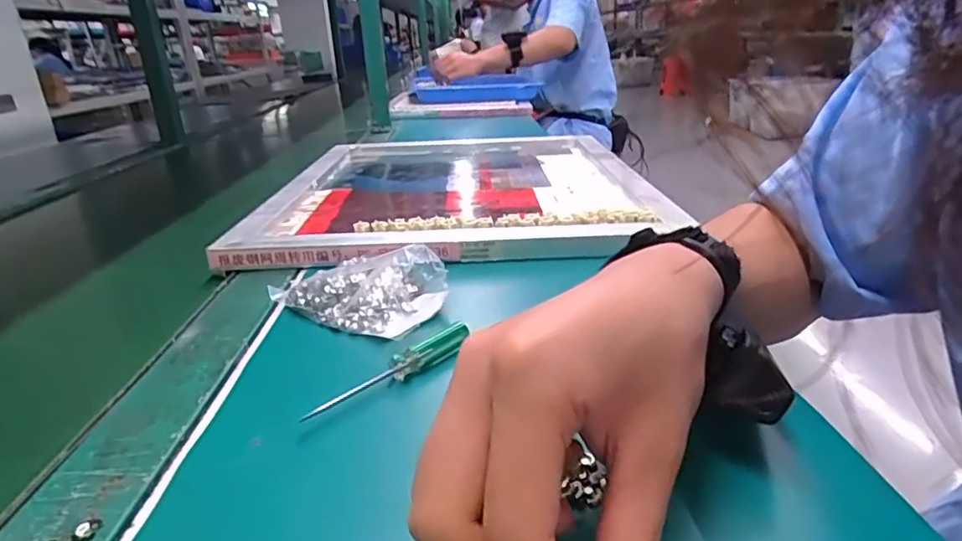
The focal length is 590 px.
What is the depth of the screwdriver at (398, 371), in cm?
33.0
